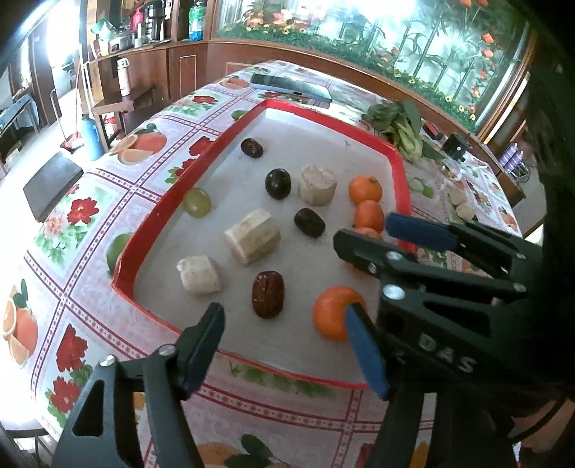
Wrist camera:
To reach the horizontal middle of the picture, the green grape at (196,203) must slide right.
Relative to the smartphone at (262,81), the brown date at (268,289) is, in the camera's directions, 32 millimetres to the right, 346 millimetres down and 200 millimetres back.
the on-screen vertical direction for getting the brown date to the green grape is up
